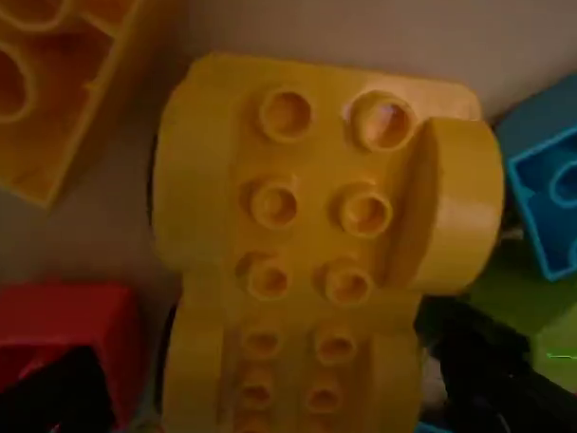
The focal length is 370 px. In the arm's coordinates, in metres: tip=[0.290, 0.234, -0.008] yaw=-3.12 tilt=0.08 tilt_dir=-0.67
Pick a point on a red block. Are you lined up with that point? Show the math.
Red block: pixel (84, 329)
Spot straight below the gripper: (283, 348)
Gap right in the picture ≈ -0.043 m
Gap up in the picture ≈ 0.014 m
Picture right, in the arm's axes = (cos(yaw), sin(yaw)) = (cos(-3.12), sin(-3.12)) = (-1.000, -0.022)
Picture up, in the arm's axes = (-sin(yaw), cos(yaw)) = (0.022, -1.000)
Move = gap right × picture right + gap up × picture up = -0.043 × (-1.000, -0.022) + 0.014 × (0.022, -1.000) = (0.043, -0.013) m
New position = tip + move = (0.290, 0.234) + (0.043, -0.013) = (0.333, 0.221) m
Length of the move = √(0.043² + (-0.013)²) = 0.045 m
Lined up (within 0.02 m)? 0.045 ≥ 0.02, so no
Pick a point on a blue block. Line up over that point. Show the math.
Blue block: pixel (541, 164)
Spot straight below the gripper: (283, 348)
Gap right in the picture ≈ 0.050 m
Gap up in the picture ≈ 0.049 m
Picture right, in the arm's axes = (cos(yaw), sin(yaw)) = (cos(-3.12), sin(-3.12)) = (-1.000, -0.022)
Picture up, in the arm's axes = (-sin(yaw), cos(yaw)) = (0.022, -1.000)
Move = gap right × picture right + gap up × picture up = 0.050 × (-1.000, -0.022) + 0.049 × (0.022, -1.000) = (-0.049, -0.050) m
New position = tip + move = (0.290, 0.234) + (-0.049, -0.050) = (0.241, 0.184) m
Length of the move = √((-0.049)² + (-0.050)²) = 0.070 m
Lined up before moving (within 0.02 m)? 0.070 ≥ 0.02, so no
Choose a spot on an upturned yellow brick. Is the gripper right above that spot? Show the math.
Upturned yellow brick: pixel (65, 68)
Spot straight below the gripper: (283, 348)
Gap right in the picture ≈ -0.035 m
Gap up in the picture ≈ 0.067 m
Picture right, in the arm's axes = (cos(yaw), sin(yaw)) = (cos(-3.12), sin(-3.12)) = (-1.000, -0.022)
Picture up, in the arm's axes = (-sin(yaw), cos(yaw)) = (0.022, -1.000)
Move = gap right × picture right + gap up × picture up = -0.035 × (-1.000, -0.022) + 0.067 × (0.022, -1.000) = (0.036, -0.066) m
New position = tip + move = (0.290, 0.234) + (0.036, -0.066) = (0.326, 0.168) m
Length of the move = √(0.036² + (-0.066)²) = 0.075 m
Lined up (within 0.02 m)? 0.075 ≥ 0.02, so no
